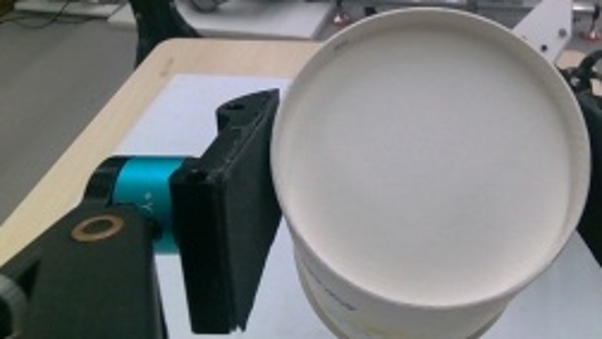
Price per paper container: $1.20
- How far from the camera would you say the cup near x=428, y=180 is?
- 8 cm
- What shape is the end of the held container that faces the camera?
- It is round, with a raised rim around the edge.
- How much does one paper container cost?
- $1.20
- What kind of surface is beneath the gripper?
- a light wooden table with a pale sheet on it
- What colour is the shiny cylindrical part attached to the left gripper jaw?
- teal blue
- What is the depth value of pixel x=142, y=5?
- 139 cm
- Which is farther away in this picture, pixel x=201, y=115 or pixel x=263, y=58?
- pixel x=263, y=58
